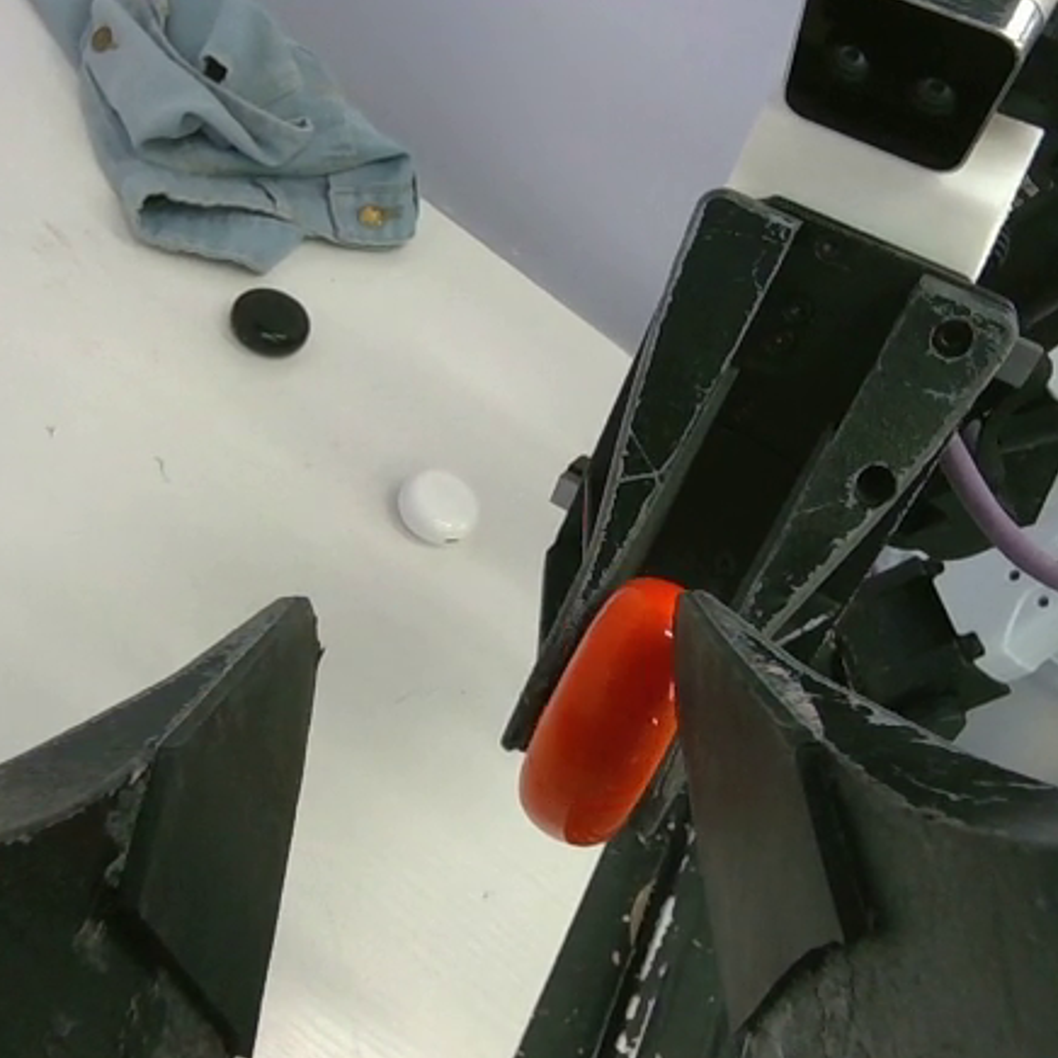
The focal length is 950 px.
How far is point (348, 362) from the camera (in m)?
0.618
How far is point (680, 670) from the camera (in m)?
0.139
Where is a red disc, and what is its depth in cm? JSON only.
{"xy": [605, 729], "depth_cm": 15.4}
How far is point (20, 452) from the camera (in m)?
0.475
